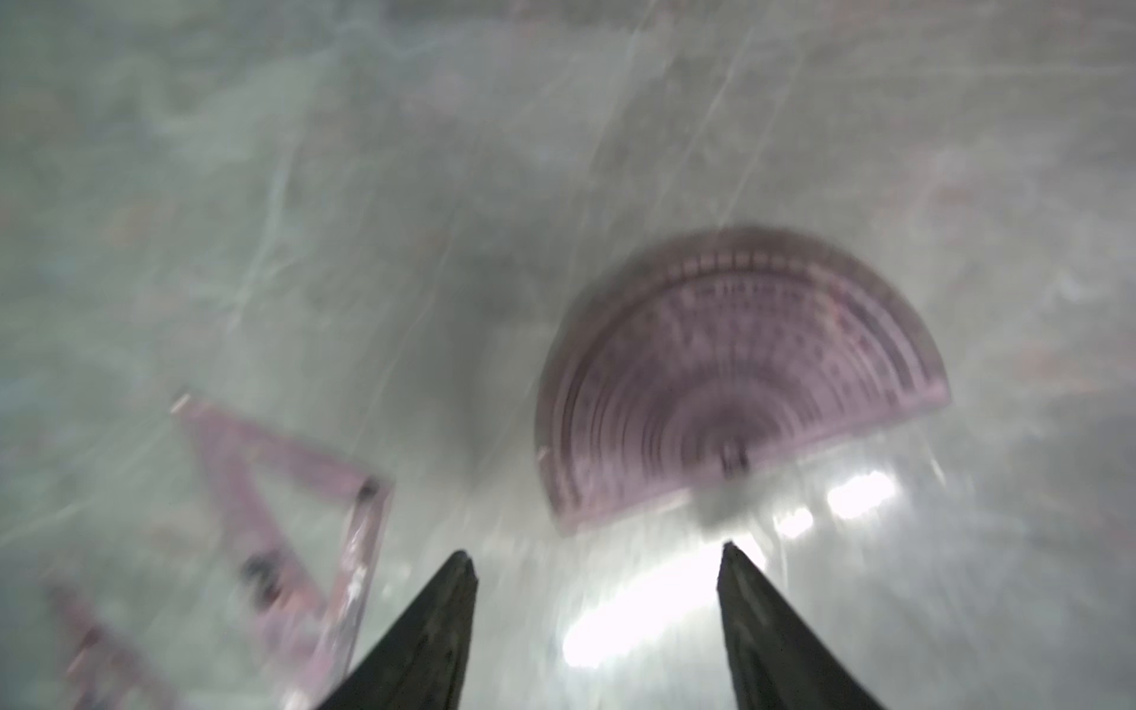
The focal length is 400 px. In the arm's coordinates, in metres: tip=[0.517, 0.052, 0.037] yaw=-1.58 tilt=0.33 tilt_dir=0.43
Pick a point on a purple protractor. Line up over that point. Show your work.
Purple protractor: pixel (743, 348)
Where the gripper would land: (597, 521)
Offset right in the picture ≈ 0.037 m
Offset up in the picture ≈ 0.048 m
Picture right, in the arm's axes = (cos(yaw), sin(yaw)) = (cos(-1.58), sin(-1.58)) = (-0.009, -1.000)
Picture up, in the arm's axes = (-sin(yaw), cos(yaw)) = (1.000, -0.009)
Move = offset right · picture right + offset up · picture up = 0.037 · (-0.009, -1.000) + 0.048 · (1.000, -0.009) = (0.048, -0.037) m
Goal = tip + move = (0.517, 0.052) + (0.048, -0.037) = (0.565, 0.015) m
Length of the move = √(0.048² + (-0.037)²) = 0.061 m
Lined up already (within 0.02 m)? 0.061 ≥ 0.02, so no
